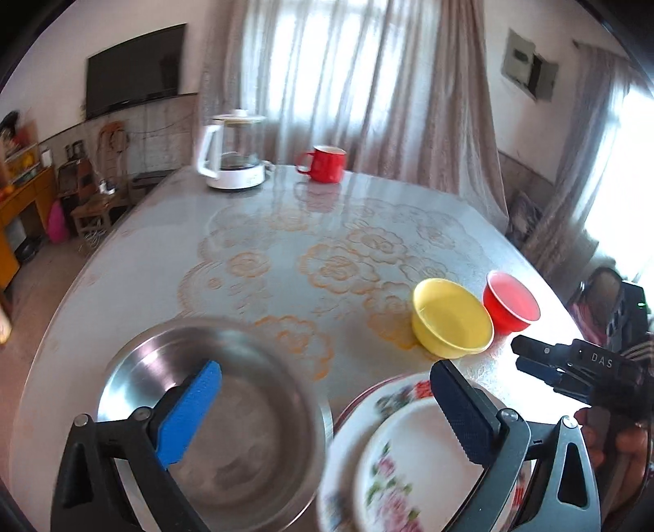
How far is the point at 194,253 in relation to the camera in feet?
1.06

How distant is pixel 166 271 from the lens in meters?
0.29

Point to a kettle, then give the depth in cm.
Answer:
(235,154), 44.6 cm

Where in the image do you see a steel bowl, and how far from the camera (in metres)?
[229, 430], 0.169 metres

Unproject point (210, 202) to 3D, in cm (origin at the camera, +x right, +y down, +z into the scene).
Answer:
(-22.8, -16.3, 44.1)

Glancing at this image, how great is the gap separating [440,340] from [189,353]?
0.777 feet

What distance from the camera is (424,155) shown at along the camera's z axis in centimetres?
147.6

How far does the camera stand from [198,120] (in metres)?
1.26

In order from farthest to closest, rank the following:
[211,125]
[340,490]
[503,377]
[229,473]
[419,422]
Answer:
1. [211,125]
2. [503,377]
3. [419,422]
4. [229,473]
5. [340,490]

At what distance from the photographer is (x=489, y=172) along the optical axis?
4.904 ft

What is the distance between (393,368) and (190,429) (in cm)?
21.1

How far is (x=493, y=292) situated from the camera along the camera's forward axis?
0.957 feet

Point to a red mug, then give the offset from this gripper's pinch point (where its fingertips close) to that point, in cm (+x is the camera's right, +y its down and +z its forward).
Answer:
(325,164), offset (0.1, -32.9, 43.2)

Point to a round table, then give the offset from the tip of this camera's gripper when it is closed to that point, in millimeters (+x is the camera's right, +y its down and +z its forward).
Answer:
(286,246), offset (-58, -93, 240)

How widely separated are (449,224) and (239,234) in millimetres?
482

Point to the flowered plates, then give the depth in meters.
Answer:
[393,463], 0.152 meters

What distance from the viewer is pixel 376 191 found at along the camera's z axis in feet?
2.03

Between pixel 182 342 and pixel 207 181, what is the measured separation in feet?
1.59

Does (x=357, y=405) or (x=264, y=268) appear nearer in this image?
(x=357, y=405)

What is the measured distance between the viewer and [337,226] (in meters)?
0.44

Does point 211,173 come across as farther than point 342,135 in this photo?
No

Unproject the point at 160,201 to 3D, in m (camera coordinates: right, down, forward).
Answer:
(-0.354, -0.180, 0.431)
